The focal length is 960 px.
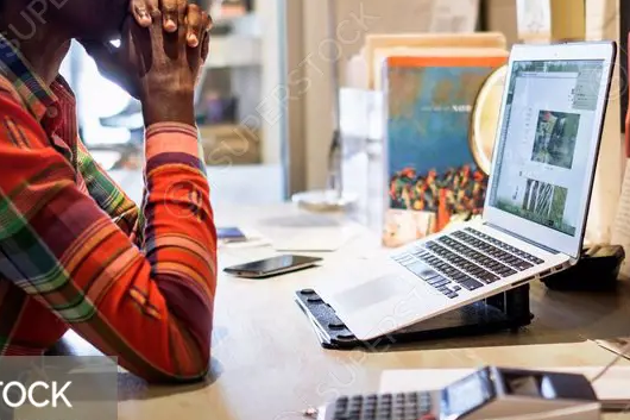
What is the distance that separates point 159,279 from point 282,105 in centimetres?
185

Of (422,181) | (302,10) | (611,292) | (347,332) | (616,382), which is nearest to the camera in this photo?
(616,382)

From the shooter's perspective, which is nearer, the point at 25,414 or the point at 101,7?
the point at 25,414

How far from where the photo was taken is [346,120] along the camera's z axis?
2324 mm

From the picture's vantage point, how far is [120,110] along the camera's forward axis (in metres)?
2.93

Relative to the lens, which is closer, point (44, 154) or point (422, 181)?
point (44, 154)

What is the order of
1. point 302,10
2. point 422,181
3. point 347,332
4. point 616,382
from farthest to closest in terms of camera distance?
point 302,10
point 422,181
point 347,332
point 616,382

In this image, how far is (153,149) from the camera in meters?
1.17

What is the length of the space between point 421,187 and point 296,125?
3.38 ft

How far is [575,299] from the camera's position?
1.38 meters

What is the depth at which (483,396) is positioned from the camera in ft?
2.72

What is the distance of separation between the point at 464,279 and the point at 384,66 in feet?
2.31

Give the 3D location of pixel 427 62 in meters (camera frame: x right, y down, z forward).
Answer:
(0.22, -0.29, 1.85)

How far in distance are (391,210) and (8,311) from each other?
0.92 meters

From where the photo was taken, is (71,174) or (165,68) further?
(165,68)

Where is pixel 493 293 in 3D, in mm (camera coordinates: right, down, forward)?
(218, 101, 1166)

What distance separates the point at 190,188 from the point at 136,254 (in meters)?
0.15

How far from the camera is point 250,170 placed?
10.3ft

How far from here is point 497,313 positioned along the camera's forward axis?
1.24 metres

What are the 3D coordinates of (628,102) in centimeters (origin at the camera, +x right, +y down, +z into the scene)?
(53, -18, 159)

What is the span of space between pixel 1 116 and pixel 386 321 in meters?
0.50

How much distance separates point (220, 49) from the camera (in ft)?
10.6

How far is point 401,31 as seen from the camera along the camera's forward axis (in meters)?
2.72
